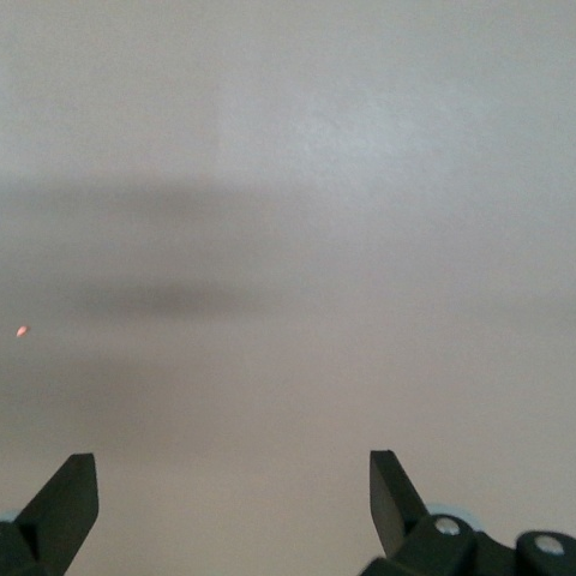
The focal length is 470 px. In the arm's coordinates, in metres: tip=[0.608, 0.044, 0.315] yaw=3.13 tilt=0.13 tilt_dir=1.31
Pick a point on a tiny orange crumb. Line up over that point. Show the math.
Tiny orange crumb: at (23, 330)
Spot straight below the gripper: (261, 272)
Error right in the image ≈ -0.255 m
Error up in the image ≈ -0.061 m
Image right, in the arm's axes = (cos(yaw), sin(yaw)) = (cos(3.13), sin(3.13)) = (-1.000, 0.012)
Image up, in the arm's axes = (-sin(yaw), cos(yaw)) = (-0.012, -1.000)
Move = error right · image right + error up · image up = -0.255 · (-1.000, 0.012) + (-0.061) · (-0.012, -1.000) = (0.256, 0.058) m
Target = tip + move = (0.608, 0.044) + (0.256, 0.058) = (0.864, 0.102) m
Distance to move = √(0.256² + 0.058²) = 0.262 m
Lined up already (within 0.02 m)? 0.262 ≥ 0.02, so no
